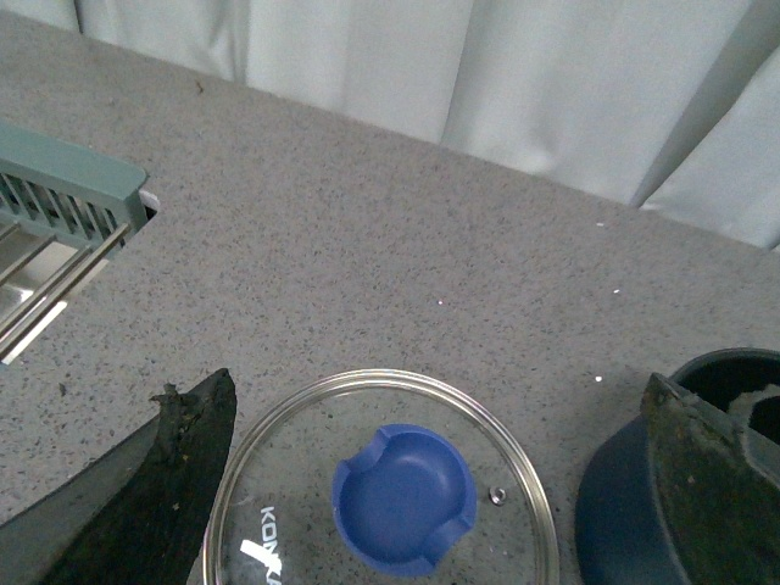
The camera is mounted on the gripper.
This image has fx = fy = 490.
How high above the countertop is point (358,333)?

0 mm

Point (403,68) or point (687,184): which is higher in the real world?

point (403,68)

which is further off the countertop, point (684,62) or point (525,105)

point (684,62)

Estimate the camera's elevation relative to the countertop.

255 mm

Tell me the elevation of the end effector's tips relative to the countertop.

167 mm

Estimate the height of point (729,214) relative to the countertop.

19 mm

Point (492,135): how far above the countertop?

19 mm

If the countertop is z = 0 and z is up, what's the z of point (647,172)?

37 mm

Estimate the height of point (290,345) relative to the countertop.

0 mm

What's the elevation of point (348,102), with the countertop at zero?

17 mm

